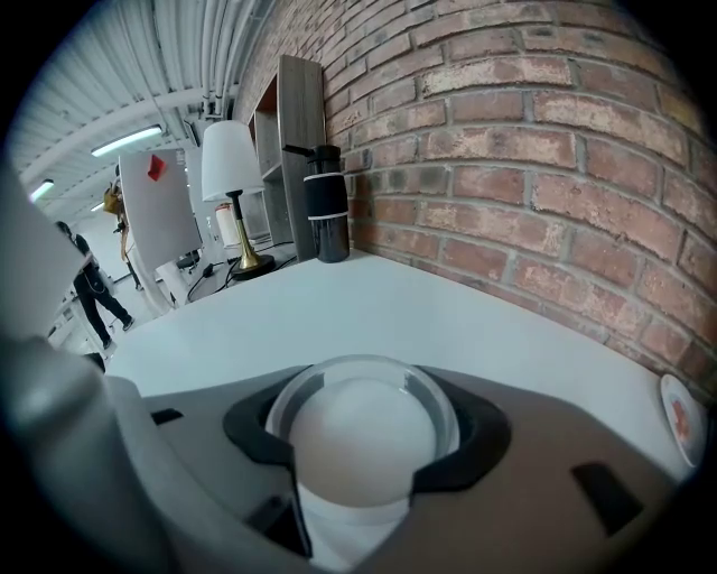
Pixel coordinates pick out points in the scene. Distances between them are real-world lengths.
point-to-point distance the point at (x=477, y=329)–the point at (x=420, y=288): 11.2 cm
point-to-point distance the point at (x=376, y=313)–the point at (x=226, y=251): 81.9 cm
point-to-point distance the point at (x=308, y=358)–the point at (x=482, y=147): 35.4 cm
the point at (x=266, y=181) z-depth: 51.8 cm
